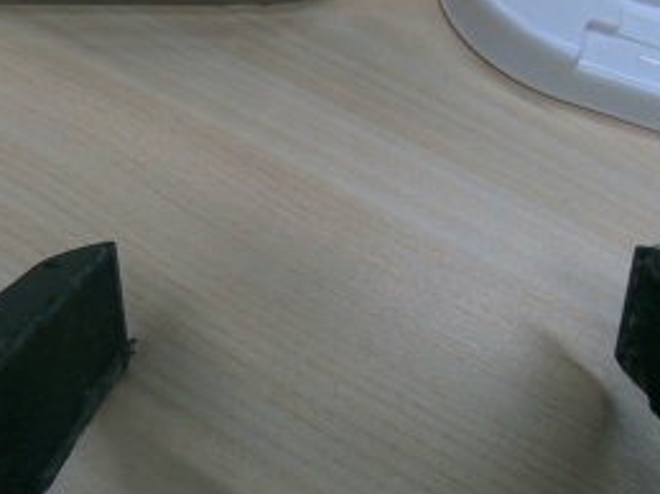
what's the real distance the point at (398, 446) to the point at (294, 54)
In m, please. Roughly 0.094 metres
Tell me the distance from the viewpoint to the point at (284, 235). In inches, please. Roughly 4.4 inches
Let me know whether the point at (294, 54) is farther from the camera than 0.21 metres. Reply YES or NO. NO
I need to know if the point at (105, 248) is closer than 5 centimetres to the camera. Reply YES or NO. NO
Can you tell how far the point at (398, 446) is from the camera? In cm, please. Roughly 9.6 centimetres
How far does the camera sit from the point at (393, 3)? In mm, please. Roughly 147 millimetres
